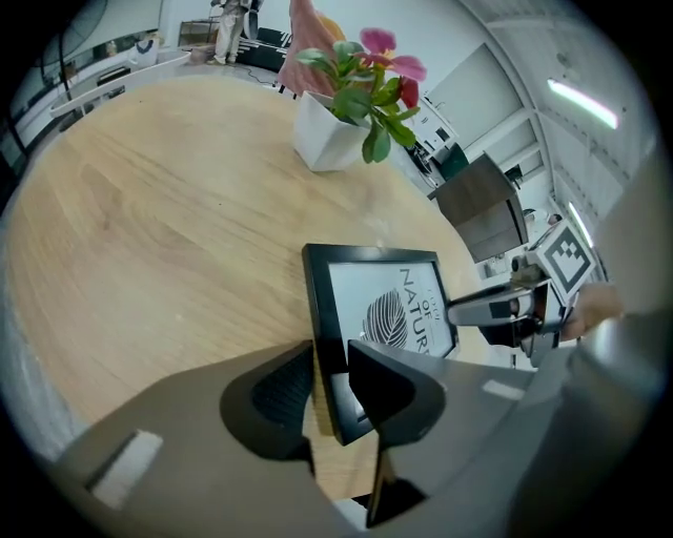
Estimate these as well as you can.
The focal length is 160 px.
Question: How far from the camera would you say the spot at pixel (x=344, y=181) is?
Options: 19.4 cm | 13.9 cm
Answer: 19.4 cm

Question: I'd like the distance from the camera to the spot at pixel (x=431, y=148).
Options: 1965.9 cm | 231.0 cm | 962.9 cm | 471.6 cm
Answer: 231.0 cm

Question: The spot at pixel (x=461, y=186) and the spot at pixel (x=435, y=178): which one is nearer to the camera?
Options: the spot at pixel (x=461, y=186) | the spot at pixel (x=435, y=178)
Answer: the spot at pixel (x=461, y=186)

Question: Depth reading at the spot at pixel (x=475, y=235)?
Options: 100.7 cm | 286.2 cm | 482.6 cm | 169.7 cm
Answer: 100.7 cm

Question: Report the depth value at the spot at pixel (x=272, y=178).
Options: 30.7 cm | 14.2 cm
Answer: 14.2 cm

